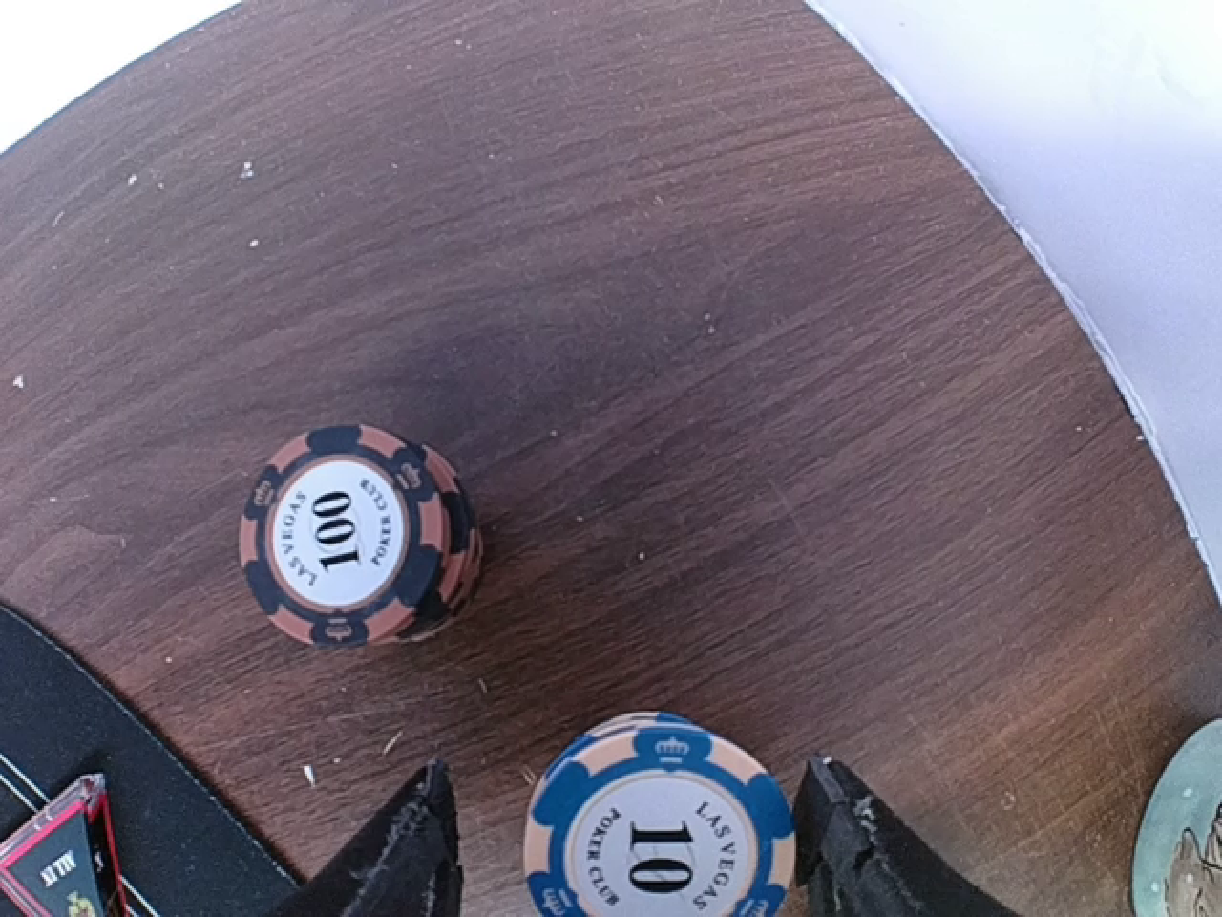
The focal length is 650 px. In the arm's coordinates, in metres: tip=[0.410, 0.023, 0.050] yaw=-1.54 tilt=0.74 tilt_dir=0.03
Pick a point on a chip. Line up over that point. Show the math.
Chip: at (346, 524)
Spot straight below the gripper: (631, 801)
Offset right in the image ≈ -0.048 m
Offset up in the image ≈ 0.045 m
Image right, in the arm's axes = (cos(yaw), sin(yaw)) = (cos(-1.54), sin(-1.54)) = (0.031, -1.000)
Image up, in the arm's axes = (-sin(yaw), cos(yaw)) = (1.000, 0.031)
Move = offset right × image right + offset up × image up = -0.048 × (0.031, -1.000) + 0.045 × (1.000, 0.031) = (0.044, 0.049) m
Target = tip + move = (0.410, 0.023) + (0.044, 0.049) = (0.454, 0.072) m
Length of the move = √(0.044² + 0.049²) = 0.066 m
Already lined up (within 0.02 m)? 0.066 ≥ 0.02, so no
